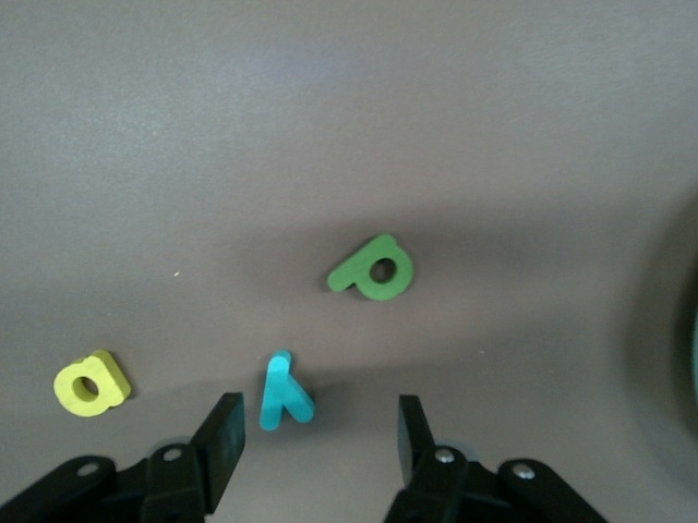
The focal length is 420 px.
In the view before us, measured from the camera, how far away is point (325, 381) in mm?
188

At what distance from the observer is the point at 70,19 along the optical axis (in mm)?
156

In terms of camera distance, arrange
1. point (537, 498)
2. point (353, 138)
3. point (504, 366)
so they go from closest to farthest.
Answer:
point (537, 498) → point (353, 138) → point (504, 366)

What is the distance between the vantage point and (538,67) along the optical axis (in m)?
0.167

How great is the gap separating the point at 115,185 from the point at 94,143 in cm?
1.8

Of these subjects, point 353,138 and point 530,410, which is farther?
point 530,410

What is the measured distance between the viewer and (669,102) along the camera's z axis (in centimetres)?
17.2

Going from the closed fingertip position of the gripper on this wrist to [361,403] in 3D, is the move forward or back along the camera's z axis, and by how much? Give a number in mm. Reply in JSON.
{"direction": "forward", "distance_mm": 27}

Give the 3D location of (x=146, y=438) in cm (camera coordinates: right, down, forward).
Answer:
(-9.3, 7.9, 18.9)

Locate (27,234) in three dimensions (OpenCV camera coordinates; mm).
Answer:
(-131, -12, 170)

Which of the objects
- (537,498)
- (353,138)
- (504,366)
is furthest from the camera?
(504,366)

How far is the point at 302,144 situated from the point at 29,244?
0.389 feet

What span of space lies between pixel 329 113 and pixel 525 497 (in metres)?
0.142

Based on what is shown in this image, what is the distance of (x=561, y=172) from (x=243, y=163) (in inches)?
5.16

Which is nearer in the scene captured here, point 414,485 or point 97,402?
point 414,485

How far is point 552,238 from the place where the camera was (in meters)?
0.181

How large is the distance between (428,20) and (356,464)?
194 millimetres

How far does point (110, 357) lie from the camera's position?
17.9 cm

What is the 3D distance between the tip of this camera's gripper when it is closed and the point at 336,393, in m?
0.026

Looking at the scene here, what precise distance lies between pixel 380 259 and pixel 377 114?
5.9 centimetres

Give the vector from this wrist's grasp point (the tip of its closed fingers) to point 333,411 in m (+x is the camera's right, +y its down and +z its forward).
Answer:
(0.002, 0.007, 0.027)

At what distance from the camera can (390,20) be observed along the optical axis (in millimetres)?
161

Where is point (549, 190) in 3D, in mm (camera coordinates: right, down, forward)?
(83, -31, 177)

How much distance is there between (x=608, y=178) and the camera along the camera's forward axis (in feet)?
0.581

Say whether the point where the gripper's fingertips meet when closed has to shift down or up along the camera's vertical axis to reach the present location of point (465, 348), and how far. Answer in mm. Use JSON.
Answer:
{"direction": "up", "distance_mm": 22}

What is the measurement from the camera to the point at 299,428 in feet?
0.630
